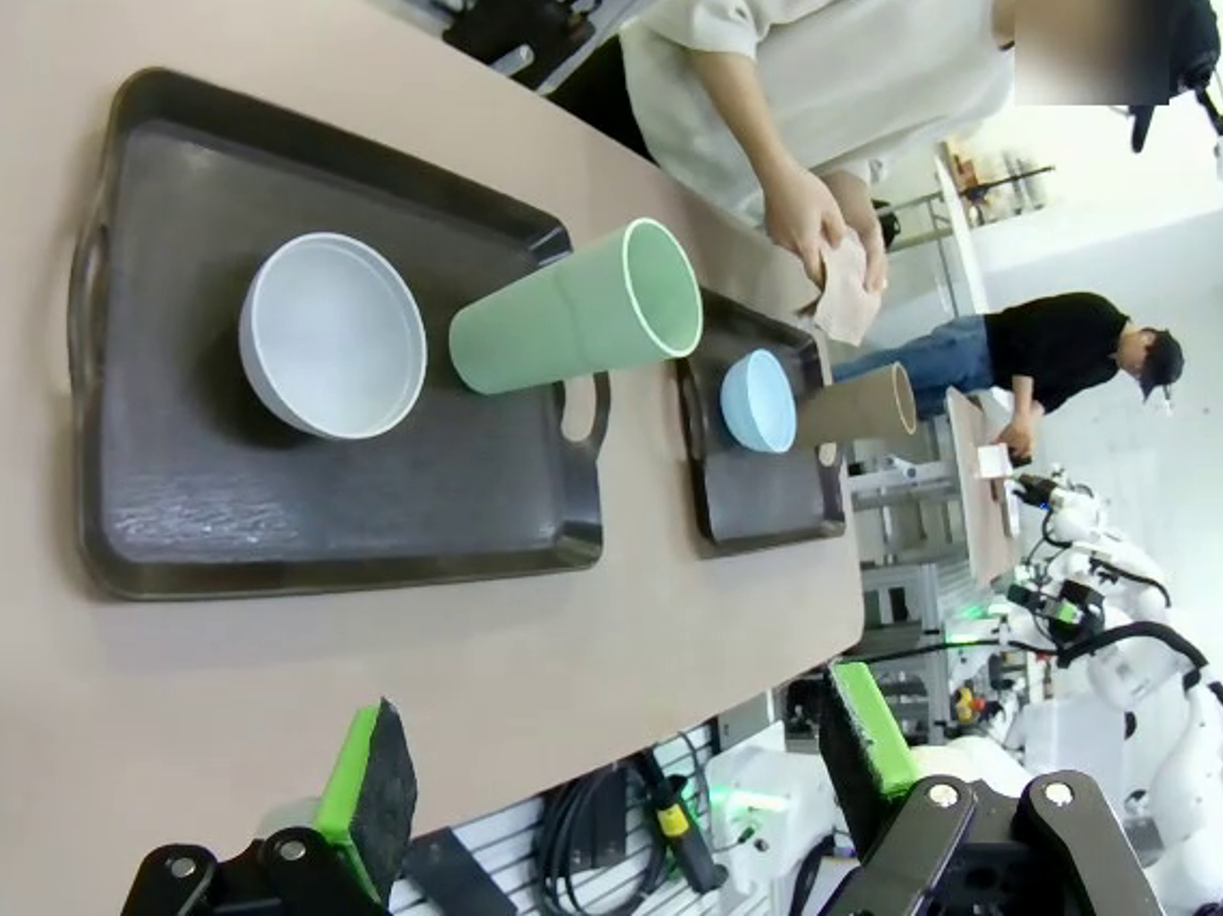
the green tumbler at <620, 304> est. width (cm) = 8
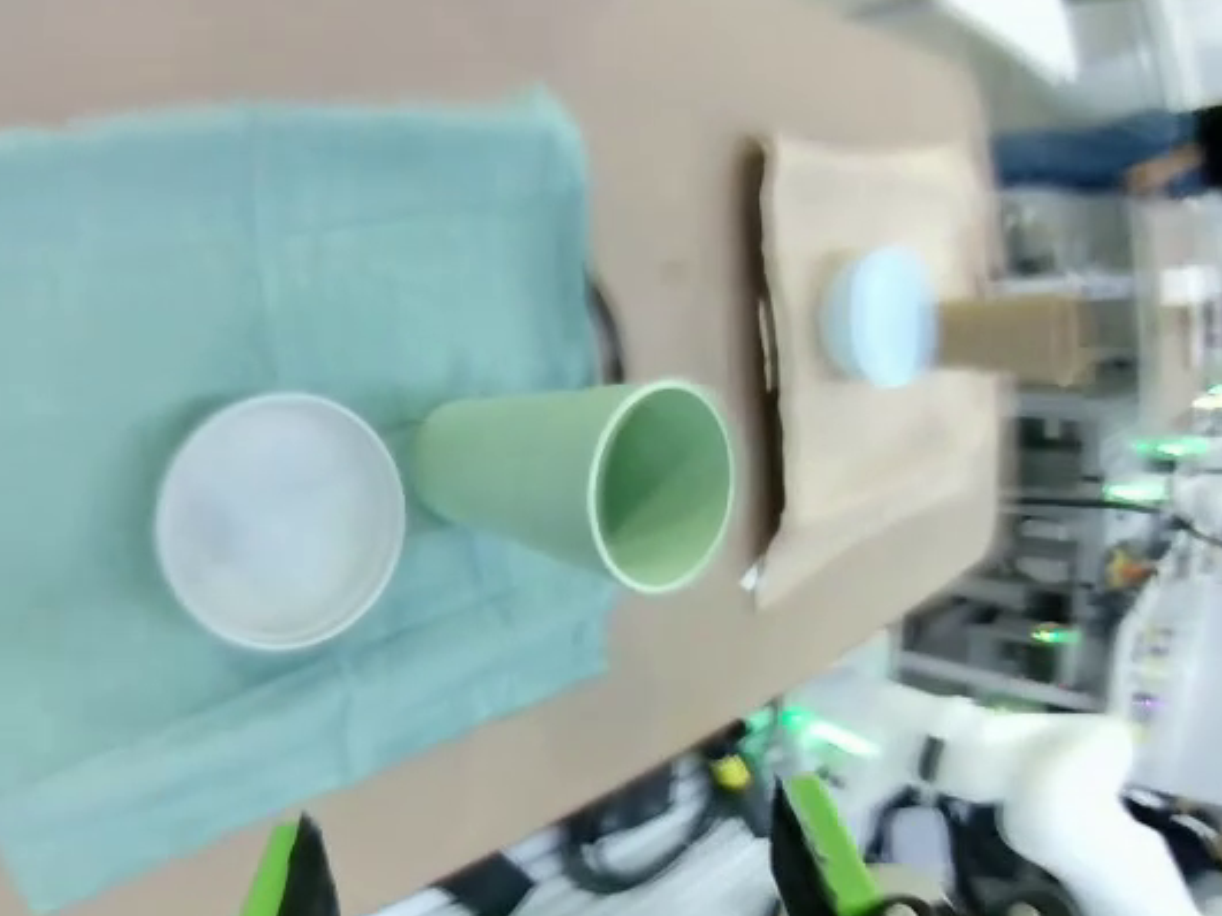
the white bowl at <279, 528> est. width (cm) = 12
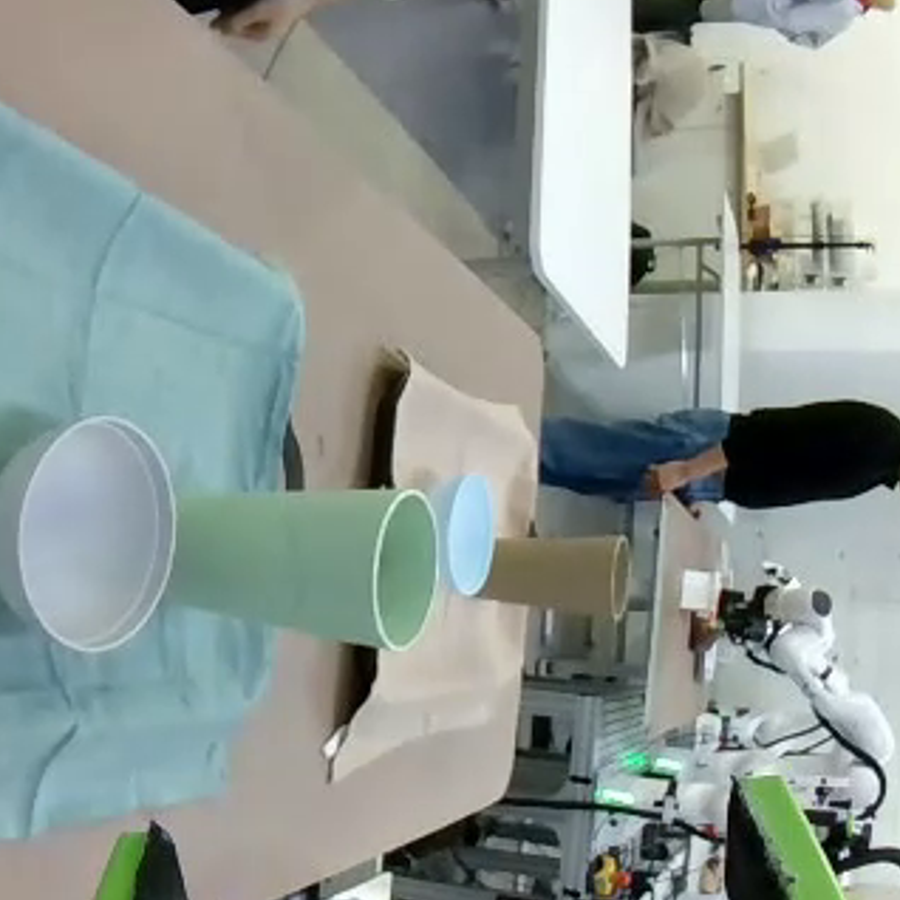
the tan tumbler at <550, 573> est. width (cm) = 7
